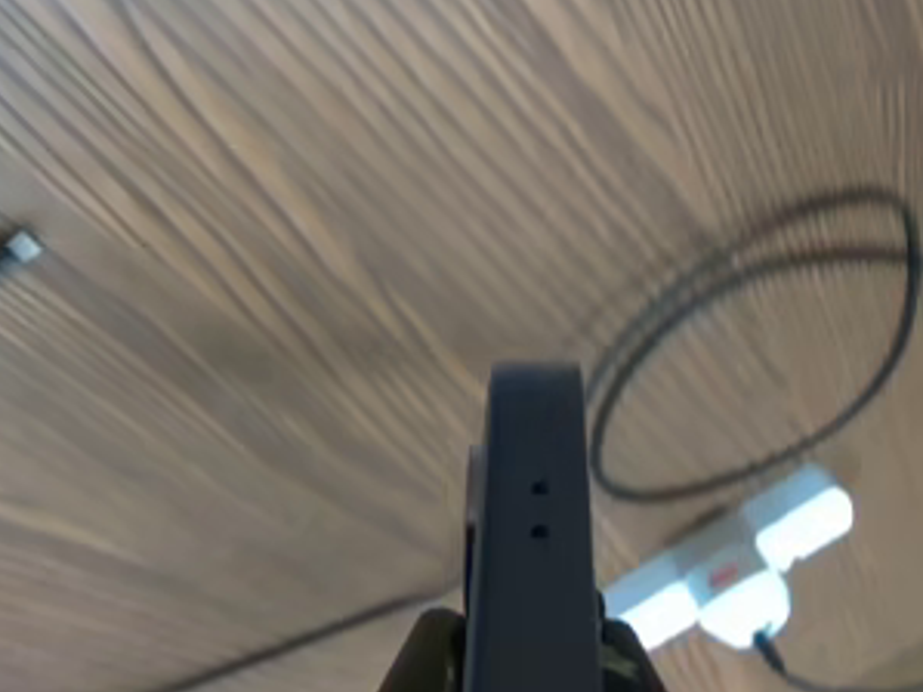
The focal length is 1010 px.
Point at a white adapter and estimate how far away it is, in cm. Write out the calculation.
Position in the image: (708, 585)
Opposite edges: (709, 524), (776, 628)
Span in pixels = sqrt((776 - 709)^2 + (628 - 524)^2) = 124 px
True span: about 6.9 cm
Distance from the camera = focal length * true span / span in pixels = 1010 * 6.9 / 124 = 56.2 cm
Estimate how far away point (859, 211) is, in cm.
44.5
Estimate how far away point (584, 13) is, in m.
0.33
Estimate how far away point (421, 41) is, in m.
0.31
